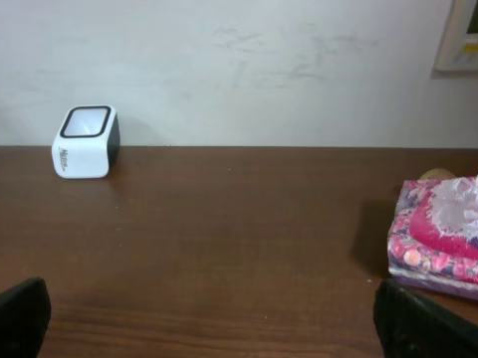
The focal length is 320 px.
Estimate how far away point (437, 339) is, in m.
0.069
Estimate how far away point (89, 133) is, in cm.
53.1
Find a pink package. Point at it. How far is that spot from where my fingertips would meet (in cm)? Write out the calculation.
Where the fingertips would meet: at (207, 296), depth: about 9.5 cm
Pink package: at (460, 230), depth: about 28.1 cm
Ahead = object depth - fingertip depth = 28.1 - 9.5 = 18.6 cm
Right of the fingertips: about 22.2 cm
Down from the fingertips: about 1.1 cm
Distance = sqrt(ahead^2 + right^2 + down^2) = sqrt(18.6^2 + 22.2^2 + 1.1^2) = 29.0 cm
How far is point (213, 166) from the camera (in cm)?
55.9
